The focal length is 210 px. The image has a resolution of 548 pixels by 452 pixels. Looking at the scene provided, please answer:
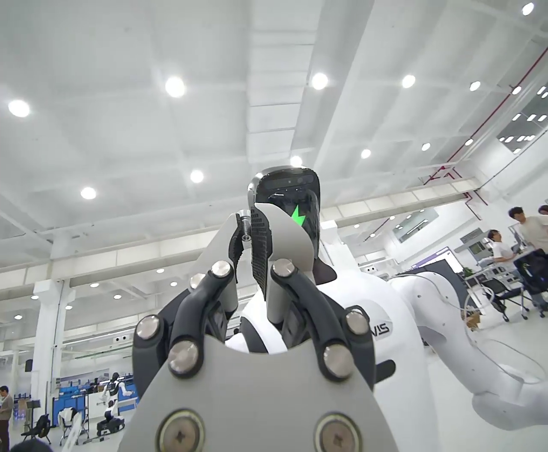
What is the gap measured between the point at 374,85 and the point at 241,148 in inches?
89.13

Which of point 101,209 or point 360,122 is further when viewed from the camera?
point 101,209

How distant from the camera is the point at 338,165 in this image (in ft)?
13.354

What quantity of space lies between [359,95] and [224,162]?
240.9cm

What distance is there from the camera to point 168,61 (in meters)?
2.330

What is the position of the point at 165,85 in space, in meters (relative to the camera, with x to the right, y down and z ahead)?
(-1.231, -1.679, 2.518)

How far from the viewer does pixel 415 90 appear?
10.117ft

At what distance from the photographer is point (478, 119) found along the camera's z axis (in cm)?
375.2

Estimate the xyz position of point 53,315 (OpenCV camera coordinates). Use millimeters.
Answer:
(-4431, 2036, 4127)

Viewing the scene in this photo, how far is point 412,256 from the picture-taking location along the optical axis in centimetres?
536.7

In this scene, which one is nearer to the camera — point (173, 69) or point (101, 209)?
point (173, 69)

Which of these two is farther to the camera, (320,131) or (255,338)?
(320,131)

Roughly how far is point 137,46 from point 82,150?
5.570 feet

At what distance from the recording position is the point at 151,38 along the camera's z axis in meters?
2.120

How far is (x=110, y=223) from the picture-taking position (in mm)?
4024

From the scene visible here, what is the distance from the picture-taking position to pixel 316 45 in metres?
2.466

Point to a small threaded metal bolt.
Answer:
(245, 224)

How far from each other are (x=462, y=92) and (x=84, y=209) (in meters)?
7.066
